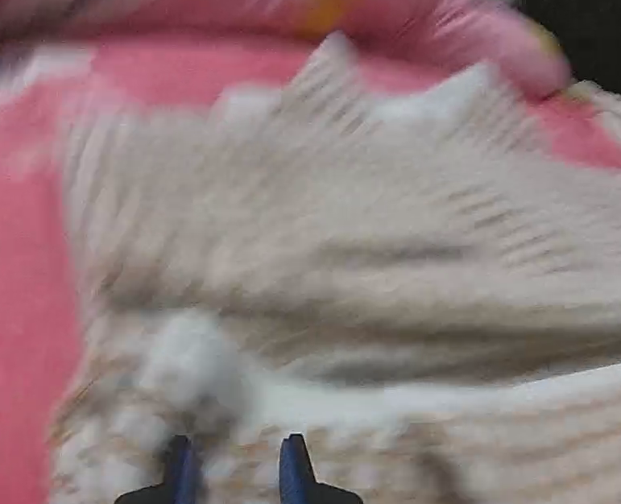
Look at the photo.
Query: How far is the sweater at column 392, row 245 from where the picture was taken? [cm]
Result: 19.6 centimeters
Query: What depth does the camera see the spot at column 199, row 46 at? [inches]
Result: 23.5 inches
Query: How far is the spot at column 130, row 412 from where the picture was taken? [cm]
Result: 11.0 centimeters
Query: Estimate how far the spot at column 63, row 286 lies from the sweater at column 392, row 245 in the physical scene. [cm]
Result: 13.1 centimeters
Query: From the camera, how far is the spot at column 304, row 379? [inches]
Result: 5.8 inches
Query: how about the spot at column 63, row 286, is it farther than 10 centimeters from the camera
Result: Yes
